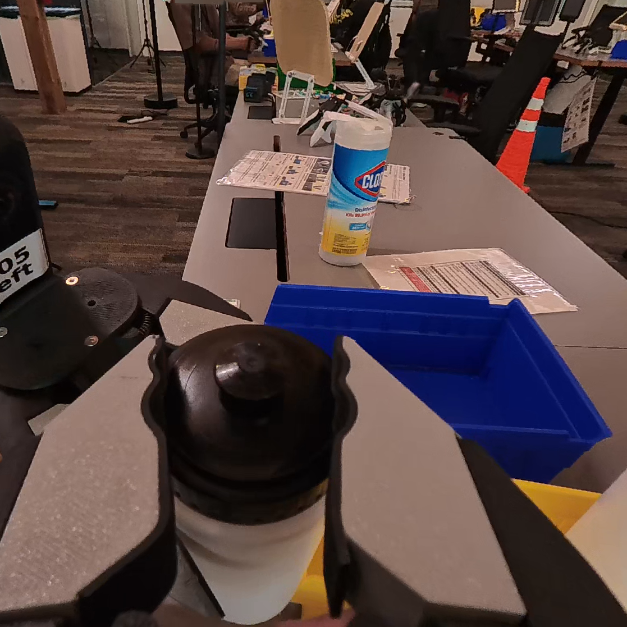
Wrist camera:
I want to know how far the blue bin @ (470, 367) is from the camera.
60.6 centimetres from the camera.
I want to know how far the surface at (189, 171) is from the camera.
357.8 centimetres from the camera.
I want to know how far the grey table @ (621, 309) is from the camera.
79.2 centimetres from the camera.
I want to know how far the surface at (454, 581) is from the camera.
6.4 centimetres from the camera.
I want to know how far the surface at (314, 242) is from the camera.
90.1 centimetres from the camera.
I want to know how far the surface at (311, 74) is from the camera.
172.1 centimetres from the camera.
